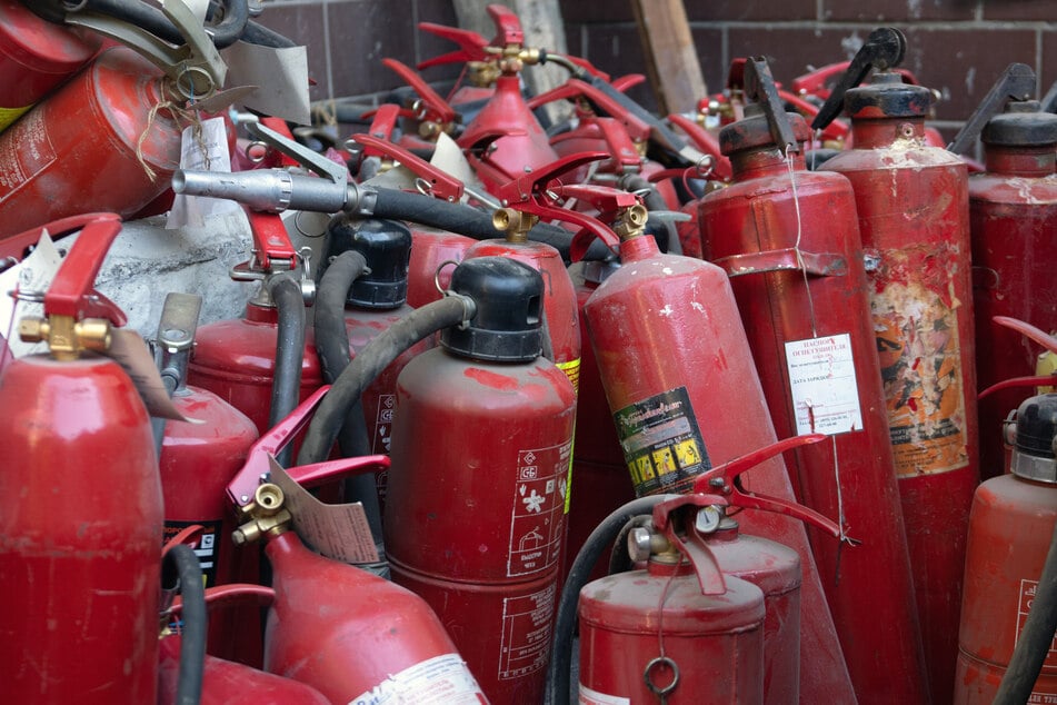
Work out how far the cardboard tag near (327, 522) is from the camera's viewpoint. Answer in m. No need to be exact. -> 1.5 meters.
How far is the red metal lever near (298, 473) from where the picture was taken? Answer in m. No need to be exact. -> 1.5 meters.
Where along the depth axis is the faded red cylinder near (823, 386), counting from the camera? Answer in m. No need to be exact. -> 1.8 meters.
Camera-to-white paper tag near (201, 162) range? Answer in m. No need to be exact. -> 1.7 meters.
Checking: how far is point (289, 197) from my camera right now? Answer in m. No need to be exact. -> 1.7 meters.
